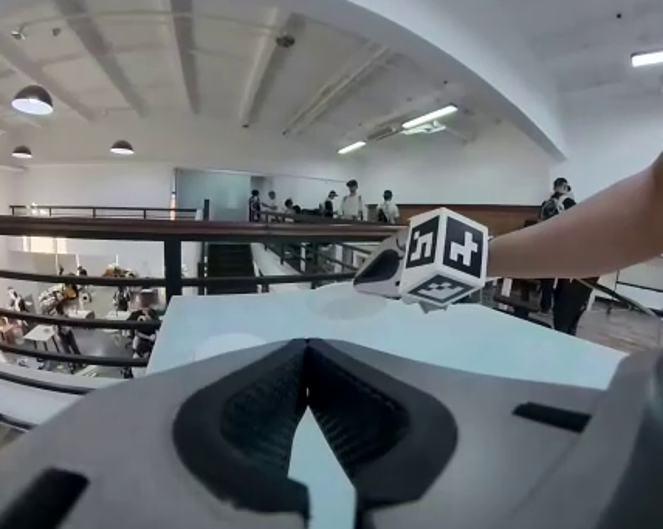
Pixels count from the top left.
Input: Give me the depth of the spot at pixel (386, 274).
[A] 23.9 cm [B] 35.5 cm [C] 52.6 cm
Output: [B] 35.5 cm
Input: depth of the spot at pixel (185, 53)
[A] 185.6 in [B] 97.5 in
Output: [B] 97.5 in
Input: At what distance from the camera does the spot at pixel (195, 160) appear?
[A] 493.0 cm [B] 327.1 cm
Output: [A] 493.0 cm
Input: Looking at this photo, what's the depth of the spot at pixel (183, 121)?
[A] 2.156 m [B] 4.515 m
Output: [B] 4.515 m
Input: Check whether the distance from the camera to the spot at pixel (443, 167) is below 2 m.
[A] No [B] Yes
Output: [A] No
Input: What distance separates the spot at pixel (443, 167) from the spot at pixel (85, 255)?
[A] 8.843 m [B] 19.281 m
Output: [A] 8.843 m
